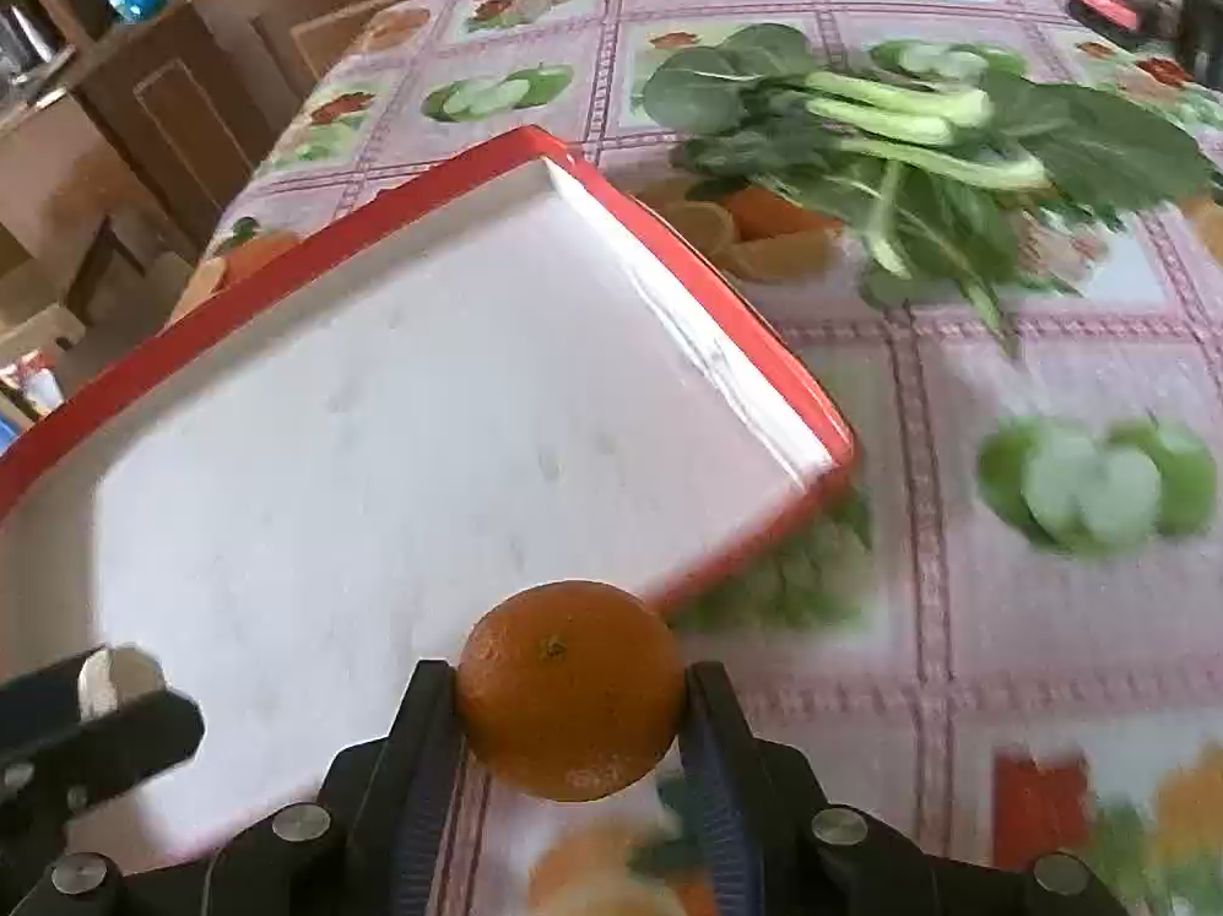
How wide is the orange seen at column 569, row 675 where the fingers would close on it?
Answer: Around 35 mm
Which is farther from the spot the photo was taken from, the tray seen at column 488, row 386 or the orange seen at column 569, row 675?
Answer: The tray
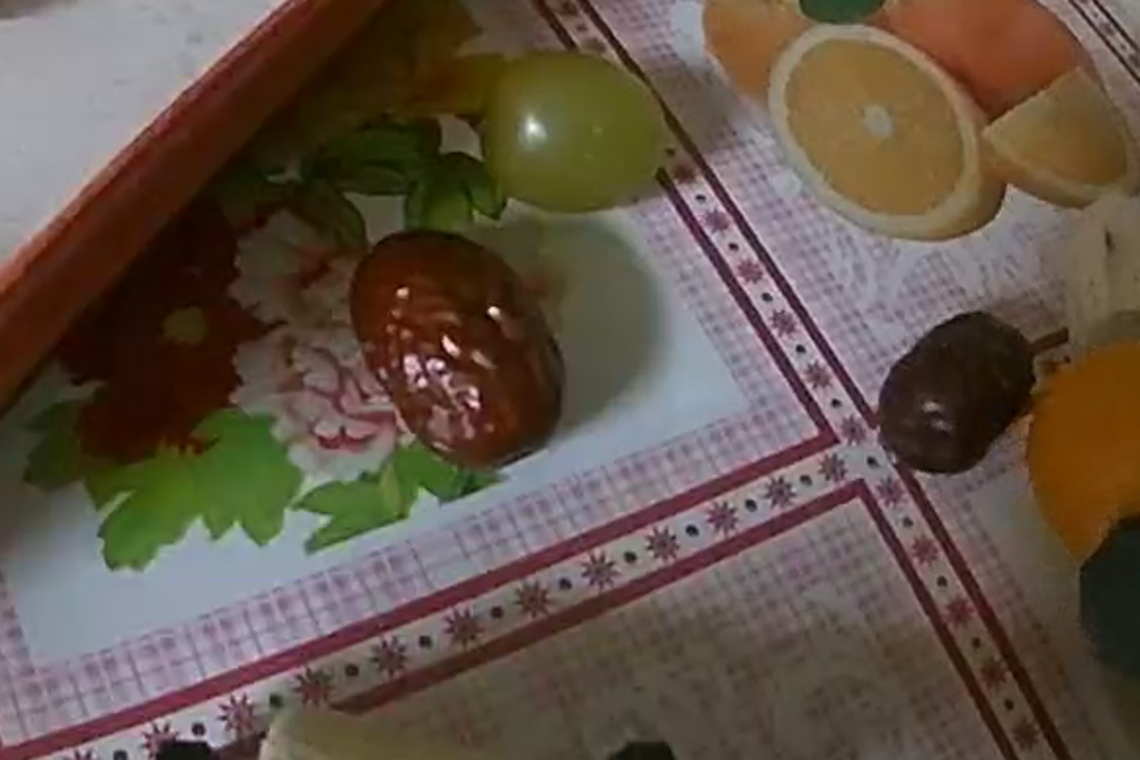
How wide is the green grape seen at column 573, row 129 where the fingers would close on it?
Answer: Around 24 mm
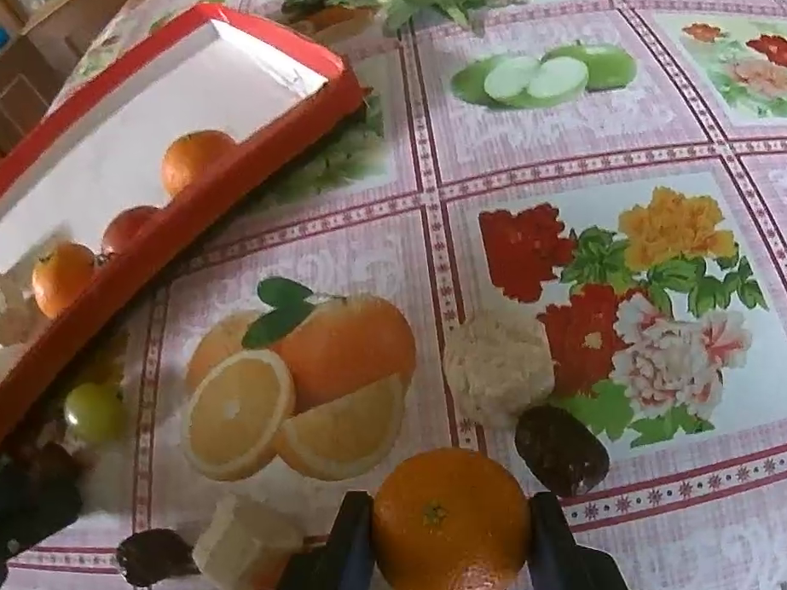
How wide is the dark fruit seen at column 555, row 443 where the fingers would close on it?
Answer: Around 19 mm
